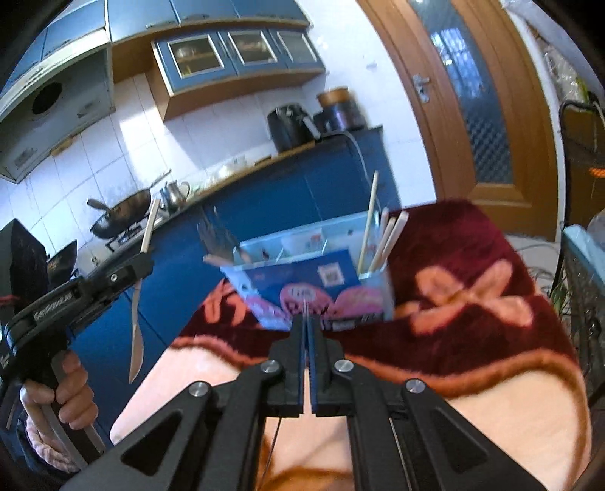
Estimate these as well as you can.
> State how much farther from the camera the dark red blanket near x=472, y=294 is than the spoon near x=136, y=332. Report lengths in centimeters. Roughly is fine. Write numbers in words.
Eight centimetres.
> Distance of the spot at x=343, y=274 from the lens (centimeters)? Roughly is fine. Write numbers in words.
Twenty-two centimetres.
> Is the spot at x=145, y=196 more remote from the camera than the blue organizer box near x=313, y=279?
Yep.
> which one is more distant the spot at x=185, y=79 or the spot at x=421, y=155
The spot at x=421, y=155.
